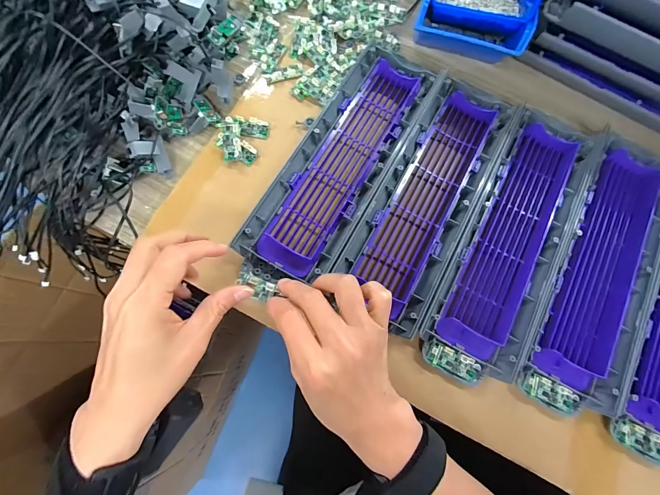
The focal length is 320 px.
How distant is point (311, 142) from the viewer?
1.026 ft

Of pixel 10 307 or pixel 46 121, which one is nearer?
pixel 46 121

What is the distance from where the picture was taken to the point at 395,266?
30.0 centimetres

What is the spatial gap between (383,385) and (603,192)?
0.994 ft

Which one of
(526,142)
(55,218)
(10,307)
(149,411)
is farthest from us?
(10,307)

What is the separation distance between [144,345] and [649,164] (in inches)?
19.74

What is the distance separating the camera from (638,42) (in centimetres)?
30.8

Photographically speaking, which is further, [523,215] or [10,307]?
[10,307]

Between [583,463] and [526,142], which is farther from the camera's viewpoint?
[526,142]

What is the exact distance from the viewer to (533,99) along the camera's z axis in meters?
0.461

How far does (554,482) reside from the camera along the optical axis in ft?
0.883

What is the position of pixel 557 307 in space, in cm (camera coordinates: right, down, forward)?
(20.9, 5.5, 29.6)

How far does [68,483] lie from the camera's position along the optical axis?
0.191 m

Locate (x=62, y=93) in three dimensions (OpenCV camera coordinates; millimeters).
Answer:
(-236, -136, 284)

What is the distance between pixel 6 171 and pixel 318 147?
0.963 ft

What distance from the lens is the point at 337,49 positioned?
0.363m

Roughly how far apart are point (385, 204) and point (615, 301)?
0.229 meters

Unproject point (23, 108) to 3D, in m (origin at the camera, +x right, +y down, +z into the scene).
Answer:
(-0.278, -0.126, 0.292)

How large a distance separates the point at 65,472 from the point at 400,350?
0.245 metres

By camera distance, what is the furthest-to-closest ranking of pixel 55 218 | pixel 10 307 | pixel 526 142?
pixel 10 307 → pixel 526 142 → pixel 55 218

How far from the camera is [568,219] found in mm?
305

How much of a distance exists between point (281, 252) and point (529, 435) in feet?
0.882

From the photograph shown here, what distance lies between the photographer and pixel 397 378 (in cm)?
27.6
